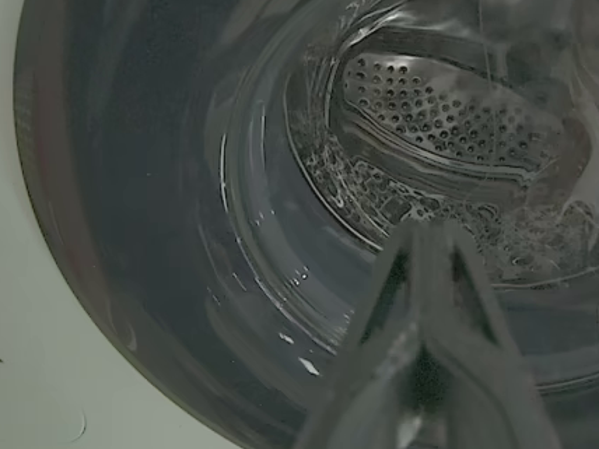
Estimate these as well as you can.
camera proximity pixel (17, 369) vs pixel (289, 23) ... Pixel (289, 23).
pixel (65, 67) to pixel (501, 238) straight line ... 0.273 m.
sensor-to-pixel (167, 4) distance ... 0.334 m.
